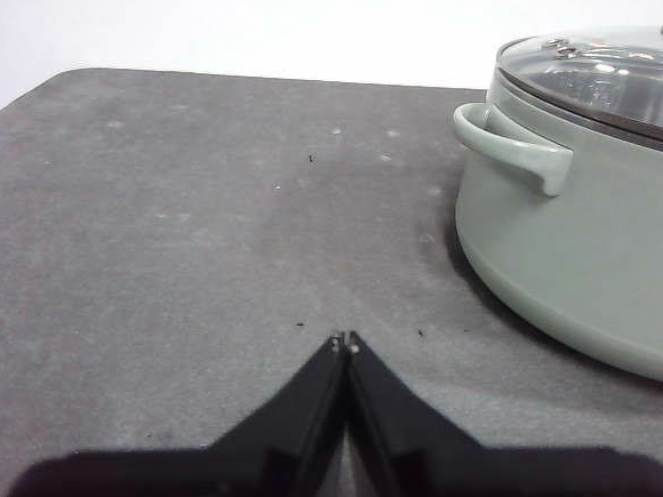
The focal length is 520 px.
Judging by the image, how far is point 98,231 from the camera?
0.386m

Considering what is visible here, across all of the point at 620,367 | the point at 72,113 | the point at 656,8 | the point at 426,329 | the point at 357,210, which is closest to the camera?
the point at 620,367

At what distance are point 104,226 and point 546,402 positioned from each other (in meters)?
0.321

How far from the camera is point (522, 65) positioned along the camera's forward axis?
0.305m

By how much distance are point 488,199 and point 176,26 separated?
0.581 metres

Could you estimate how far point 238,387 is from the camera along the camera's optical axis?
270mm

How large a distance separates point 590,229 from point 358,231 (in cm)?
18.9

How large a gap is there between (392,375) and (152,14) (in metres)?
0.738

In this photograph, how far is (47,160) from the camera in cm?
48.1

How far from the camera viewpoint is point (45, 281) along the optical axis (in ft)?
1.098

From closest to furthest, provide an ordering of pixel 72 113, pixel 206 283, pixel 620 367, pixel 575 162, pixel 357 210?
1. pixel 575 162
2. pixel 620 367
3. pixel 206 283
4. pixel 357 210
5. pixel 72 113

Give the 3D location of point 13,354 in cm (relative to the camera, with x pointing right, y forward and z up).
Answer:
(-16.9, 28.2, -5.7)

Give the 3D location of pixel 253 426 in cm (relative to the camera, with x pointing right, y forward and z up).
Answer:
(-1.3, 8.6, -2.9)

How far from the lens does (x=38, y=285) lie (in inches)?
13.08

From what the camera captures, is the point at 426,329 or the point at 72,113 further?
the point at 72,113

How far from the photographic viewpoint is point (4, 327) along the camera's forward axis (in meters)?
0.299

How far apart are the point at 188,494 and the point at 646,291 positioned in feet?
0.810

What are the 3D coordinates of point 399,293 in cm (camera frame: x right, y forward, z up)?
(4.5, 34.2, -3.0)

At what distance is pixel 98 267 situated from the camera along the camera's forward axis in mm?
349

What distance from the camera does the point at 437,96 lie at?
2.308ft

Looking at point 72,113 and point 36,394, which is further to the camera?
point 72,113

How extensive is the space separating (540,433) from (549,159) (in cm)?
13.4
